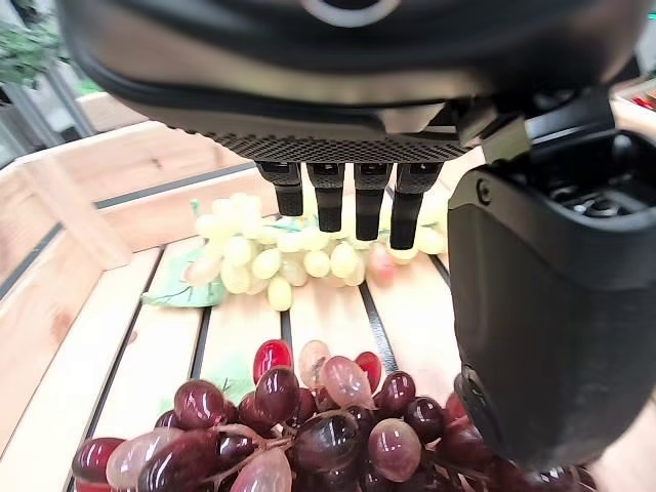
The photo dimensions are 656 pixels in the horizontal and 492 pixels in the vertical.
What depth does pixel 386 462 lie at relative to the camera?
0.110 metres

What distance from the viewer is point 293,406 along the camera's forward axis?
13.0cm

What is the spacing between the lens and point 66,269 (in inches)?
11.79

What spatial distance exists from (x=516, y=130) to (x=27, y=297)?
1.177 feet

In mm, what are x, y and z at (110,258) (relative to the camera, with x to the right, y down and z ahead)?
(-259, 2, 345)

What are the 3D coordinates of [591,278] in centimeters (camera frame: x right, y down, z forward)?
(3.5, 0.3, 4.5)

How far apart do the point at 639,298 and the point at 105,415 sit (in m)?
0.291

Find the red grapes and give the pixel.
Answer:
(309, 420)

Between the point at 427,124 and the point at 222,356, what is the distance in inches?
8.86

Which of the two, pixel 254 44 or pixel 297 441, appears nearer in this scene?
pixel 254 44

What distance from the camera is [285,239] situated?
0.248 m

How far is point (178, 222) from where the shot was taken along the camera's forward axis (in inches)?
14.12

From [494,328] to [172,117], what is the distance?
0.256 ft

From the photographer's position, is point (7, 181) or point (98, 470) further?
point (7, 181)

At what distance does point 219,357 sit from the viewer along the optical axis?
0.768 feet

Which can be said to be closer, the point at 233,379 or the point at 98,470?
the point at 98,470

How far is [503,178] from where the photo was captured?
0.057m

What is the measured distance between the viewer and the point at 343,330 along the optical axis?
230mm
